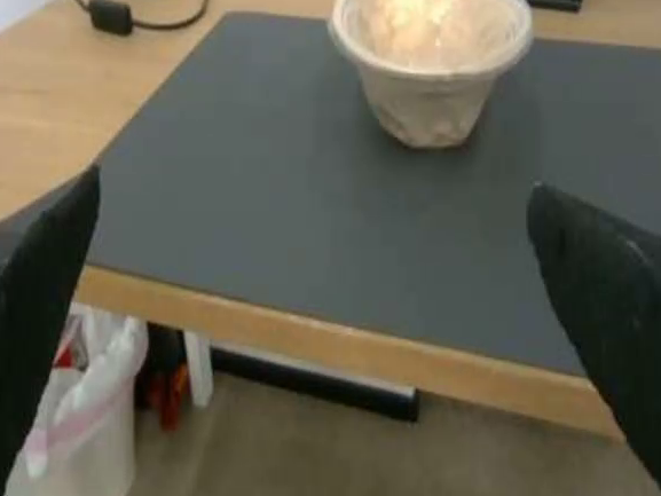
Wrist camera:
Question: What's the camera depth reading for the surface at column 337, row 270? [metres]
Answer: 0.351 m

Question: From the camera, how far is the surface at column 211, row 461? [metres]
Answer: 1.165 m

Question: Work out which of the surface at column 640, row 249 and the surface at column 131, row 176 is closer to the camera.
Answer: the surface at column 640, row 249

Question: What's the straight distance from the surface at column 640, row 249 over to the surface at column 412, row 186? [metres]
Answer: 0.312 m

